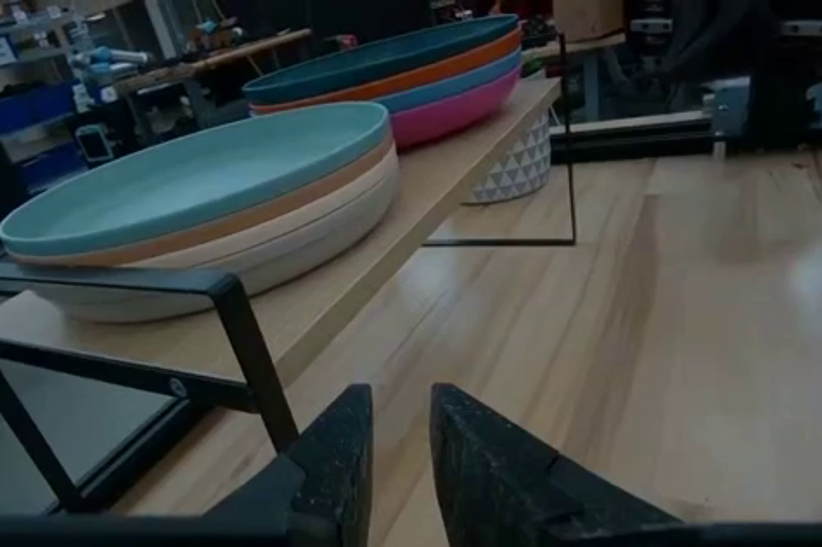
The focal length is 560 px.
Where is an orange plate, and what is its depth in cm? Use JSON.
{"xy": [499, 49], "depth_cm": 32.9}
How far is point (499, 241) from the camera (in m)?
0.55
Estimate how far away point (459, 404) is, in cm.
9.4
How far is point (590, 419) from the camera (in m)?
0.32
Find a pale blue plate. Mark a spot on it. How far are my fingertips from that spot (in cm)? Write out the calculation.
Where the fingertips would meet: at (410, 415), depth ~ 11.0 cm
Pale blue plate: at (191, 180), depth ~ 31.3 cm
Forward = object depth - fingertip depth = 31.3 - 11.0 = 20.3 cm
Right of the fingertips ~ -10.4 cm
Down from the fingertips ~ -9.5 cm
Straight-line distance = sqrt(forward**2 + right**2 + down**2) = sqrt(20.3**2 + (-10.4)**2 + (-9.5)**2) = 24.7 cm
